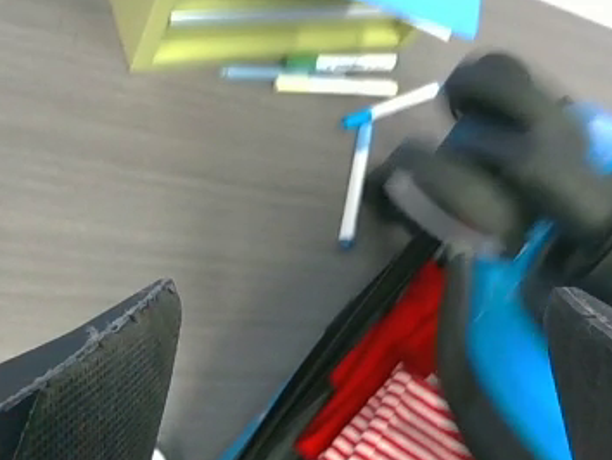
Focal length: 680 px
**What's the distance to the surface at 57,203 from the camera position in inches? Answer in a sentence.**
From the viewpoint of this photo, the surface at 57,203 is 19.7 in away.

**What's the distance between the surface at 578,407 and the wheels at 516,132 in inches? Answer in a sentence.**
The straight-line distance between the surface at 578,407 and the wheels at 516,132 is 5.0 in.

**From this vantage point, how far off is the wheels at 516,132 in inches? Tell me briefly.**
The wheels at 516,132 sit 9.0 in from the camera.

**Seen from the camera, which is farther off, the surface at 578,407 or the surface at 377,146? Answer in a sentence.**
Of the surface at 578,407 and the surface at 377,146, the more remote from the camera is the surface at 377,146.

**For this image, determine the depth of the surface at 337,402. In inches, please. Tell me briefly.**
The surface at 337,402 is at a depth of 17.7 in.

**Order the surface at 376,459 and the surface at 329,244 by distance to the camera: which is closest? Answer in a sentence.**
In this photo, of the surface at 376,459 and the surface at 329,244, the one closer to the camera is the surface at 376,459.

